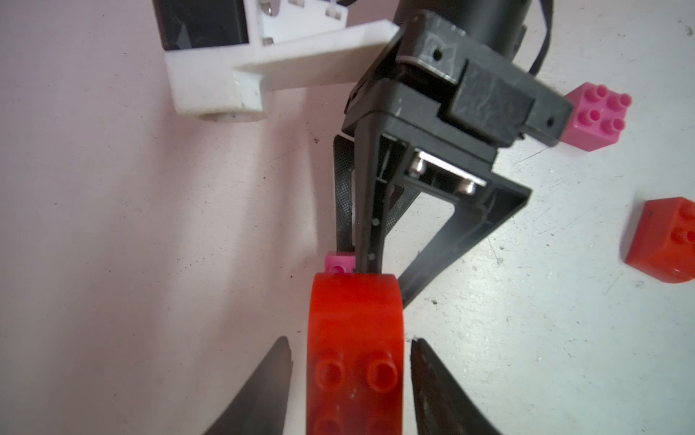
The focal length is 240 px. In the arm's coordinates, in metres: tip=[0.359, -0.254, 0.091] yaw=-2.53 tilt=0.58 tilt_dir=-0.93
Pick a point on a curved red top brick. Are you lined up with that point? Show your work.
Curved red top brick: at (355, 339)
Spot straight below the gripper: (348, 352)
Error right in the picture ≈ 0.002 m
Error up in the picture ≈ 0.012 m
Picture right, in the arm's axes = (cos(yaw), sin(yaw)) = (cos(-2.53), sin(-2.53)) = (-0.819, -0.574)
Picture up, in the arm's axes = (-sin(yaw), cos(yaw)) = (0.574, -0.819)
Move = error right · picture right + error up · picture up = 0.002 · (-0.819, -0.574) + 0.012 · (0.574, -0.819) = (0.005, -0.011) m
Goal = tip + move = (0.359, -0.254) + (0.005, -0.011) = (0.364, -0.265) m
Length of the move = √(0.005² + (-0.011)²) = 0.012 m
Lined up (within 0.02 m)? 0.012 < 0.02, so yes
